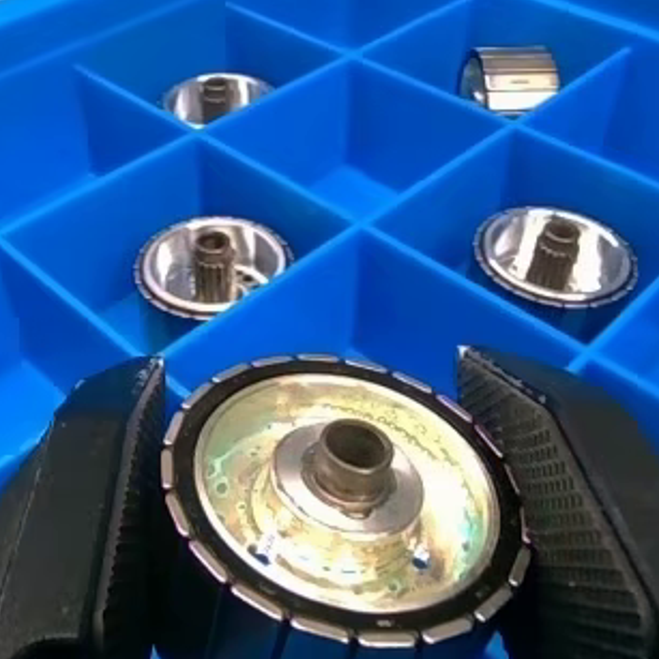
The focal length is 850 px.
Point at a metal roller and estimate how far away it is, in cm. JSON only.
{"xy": [342, 539], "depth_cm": 7.3}
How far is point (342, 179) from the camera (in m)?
0.245
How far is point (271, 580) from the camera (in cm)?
7.1
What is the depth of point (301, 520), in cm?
7.5
